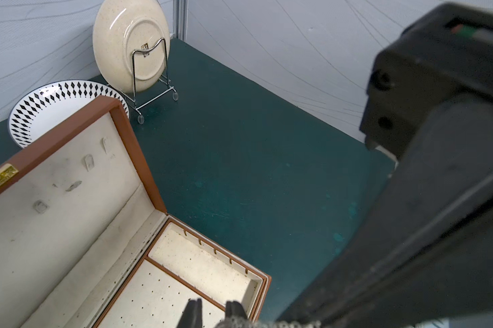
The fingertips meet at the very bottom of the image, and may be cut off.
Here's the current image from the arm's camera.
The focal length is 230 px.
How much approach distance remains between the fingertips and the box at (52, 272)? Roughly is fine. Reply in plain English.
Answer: Counting only the direction the gripper points, the box at (52, 272) is ahead of the jaw tips by 9 cm.
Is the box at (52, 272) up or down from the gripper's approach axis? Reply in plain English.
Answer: For pointing at the box at (52, 272), the required vertical shift in the gripper's own frame is down.
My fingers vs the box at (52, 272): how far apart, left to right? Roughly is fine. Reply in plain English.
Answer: Centering the tool tip on the box at (52, 272) calls for a sideways translation of 16 cm to the left.
